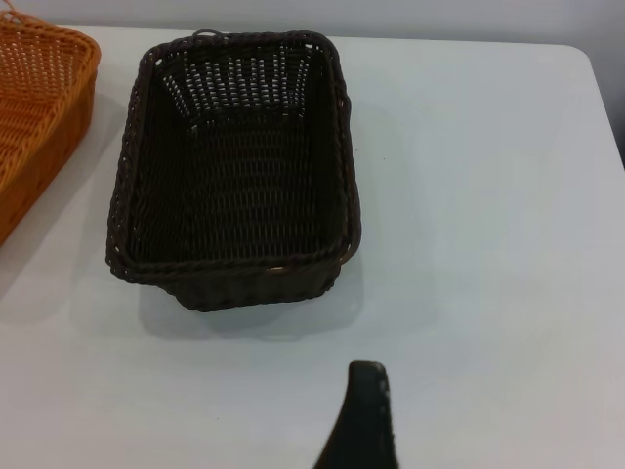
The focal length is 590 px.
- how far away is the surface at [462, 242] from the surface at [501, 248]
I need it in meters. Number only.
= 0.037
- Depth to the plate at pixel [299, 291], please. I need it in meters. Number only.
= Plate not visible
